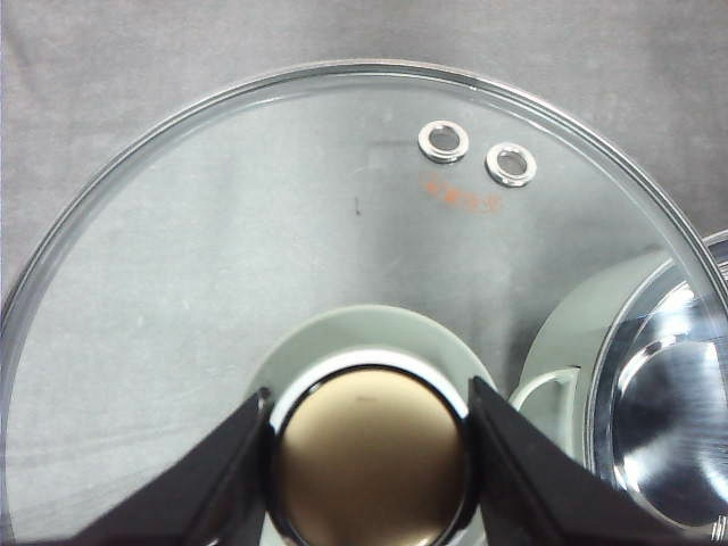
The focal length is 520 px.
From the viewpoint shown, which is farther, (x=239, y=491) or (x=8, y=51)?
(x=8, y=51)

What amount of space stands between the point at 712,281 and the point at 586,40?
354 millimetres

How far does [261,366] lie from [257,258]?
293 mm

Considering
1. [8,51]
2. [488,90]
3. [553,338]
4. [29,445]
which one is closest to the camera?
[488,90]

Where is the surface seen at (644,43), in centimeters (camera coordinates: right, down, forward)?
(23.1, -19.9, 45.2)

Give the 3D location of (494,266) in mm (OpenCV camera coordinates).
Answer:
(92, -4, 411)

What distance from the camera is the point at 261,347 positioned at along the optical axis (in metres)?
0.401

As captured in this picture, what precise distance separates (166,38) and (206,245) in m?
0.193

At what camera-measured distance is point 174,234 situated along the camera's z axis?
41.7cm

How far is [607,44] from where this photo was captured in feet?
1.481

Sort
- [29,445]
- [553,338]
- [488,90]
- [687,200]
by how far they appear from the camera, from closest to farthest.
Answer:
[488,90], [553,338], [29,445], [687,200]

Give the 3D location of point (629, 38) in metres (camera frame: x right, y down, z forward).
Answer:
(0.219, -0.204, 0.453)

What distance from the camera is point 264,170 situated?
0.428 meters

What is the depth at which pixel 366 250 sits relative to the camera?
40.7 cm

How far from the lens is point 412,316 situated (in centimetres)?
13.6

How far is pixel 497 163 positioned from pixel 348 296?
0.234 metres

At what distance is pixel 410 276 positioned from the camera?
0.410 m

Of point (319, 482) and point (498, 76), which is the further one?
point (498, 76)

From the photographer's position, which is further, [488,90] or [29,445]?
[29,445]

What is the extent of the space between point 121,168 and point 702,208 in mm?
429

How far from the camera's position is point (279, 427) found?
4.07 inches

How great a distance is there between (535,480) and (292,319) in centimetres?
33.6

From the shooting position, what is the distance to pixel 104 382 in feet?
1.296
